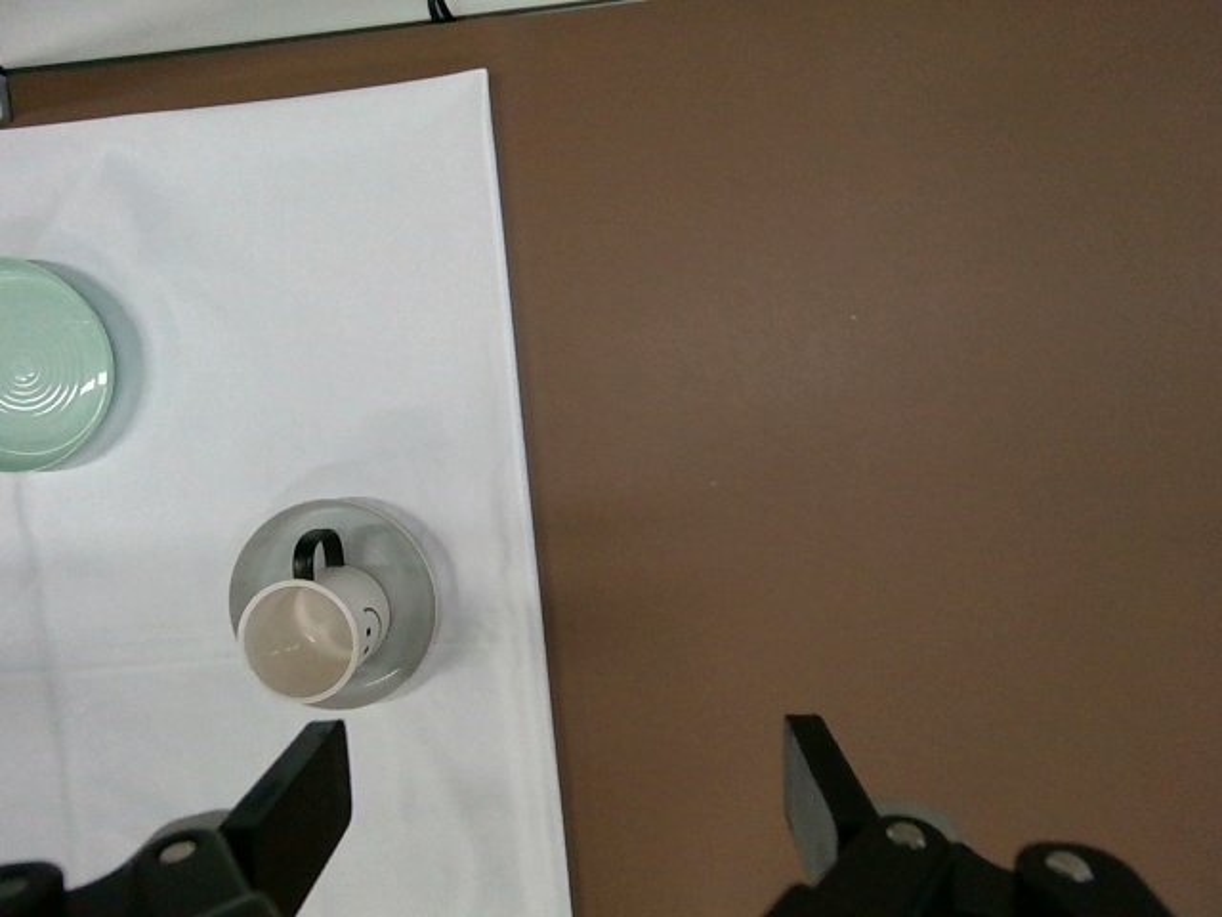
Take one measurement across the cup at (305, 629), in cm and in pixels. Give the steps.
Physical size: about 11.2 cm
Edges: (262, 680), (359, 569)
Apparent size = sqrt((359 - 262)^2 + (680 - 569)^2) = 147 px
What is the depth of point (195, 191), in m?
0.636
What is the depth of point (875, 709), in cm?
62.2
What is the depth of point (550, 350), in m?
0.625
